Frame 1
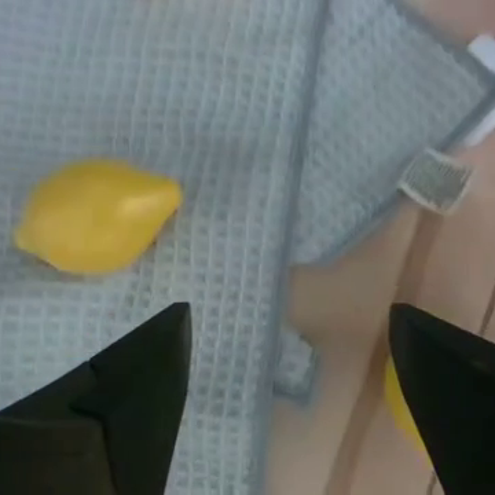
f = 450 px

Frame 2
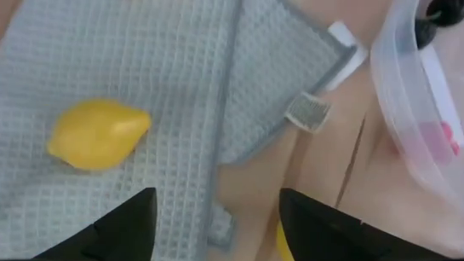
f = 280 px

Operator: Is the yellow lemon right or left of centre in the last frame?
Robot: left
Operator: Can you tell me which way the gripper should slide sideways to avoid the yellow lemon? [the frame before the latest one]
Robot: right
